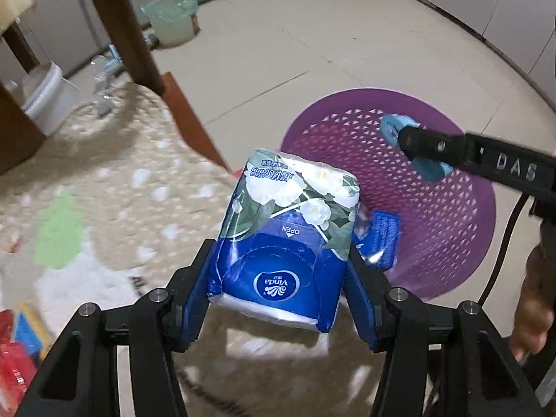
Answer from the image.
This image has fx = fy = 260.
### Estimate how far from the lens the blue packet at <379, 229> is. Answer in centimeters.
The blue packet at <379, 229> sits about 35.8cm away.

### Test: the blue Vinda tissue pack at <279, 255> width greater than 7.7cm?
Nope.

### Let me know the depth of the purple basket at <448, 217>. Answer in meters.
It's roughly 0.253m from the lens.

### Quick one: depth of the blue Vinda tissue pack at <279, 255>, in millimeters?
I'd estimate 98mm.

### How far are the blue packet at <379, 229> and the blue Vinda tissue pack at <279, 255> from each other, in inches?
~11.9in

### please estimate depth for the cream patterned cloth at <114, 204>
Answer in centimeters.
17.8cm, roughly.

